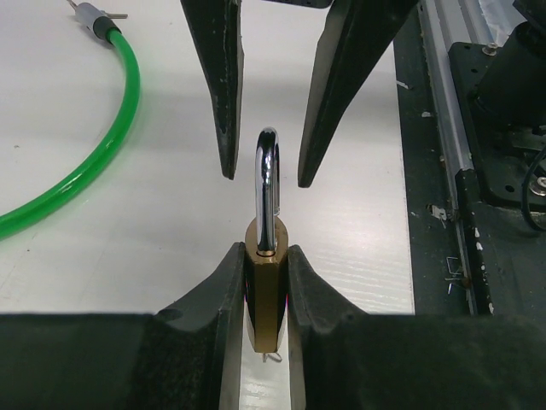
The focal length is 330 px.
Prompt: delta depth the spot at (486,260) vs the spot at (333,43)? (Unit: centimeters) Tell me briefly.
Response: Roughly 10.2 centimetres.

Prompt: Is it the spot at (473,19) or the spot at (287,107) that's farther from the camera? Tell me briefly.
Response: My answer is the spot at (473,19).

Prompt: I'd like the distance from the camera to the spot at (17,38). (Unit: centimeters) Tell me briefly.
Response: 33.0 centimetres, roughly.

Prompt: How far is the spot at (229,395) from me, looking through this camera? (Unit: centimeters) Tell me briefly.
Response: Approximately 7.4 centimetres.

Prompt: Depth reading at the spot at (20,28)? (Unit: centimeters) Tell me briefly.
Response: It's about 34.0 centimetres away.

